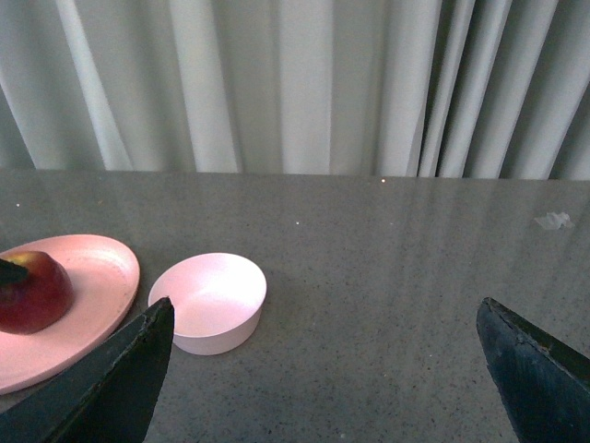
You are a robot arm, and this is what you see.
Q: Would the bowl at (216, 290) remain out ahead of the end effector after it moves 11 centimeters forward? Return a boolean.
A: True
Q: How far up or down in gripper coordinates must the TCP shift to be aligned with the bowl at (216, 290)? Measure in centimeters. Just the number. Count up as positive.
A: -22.2
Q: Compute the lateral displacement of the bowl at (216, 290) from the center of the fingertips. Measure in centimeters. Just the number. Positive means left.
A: 10.5
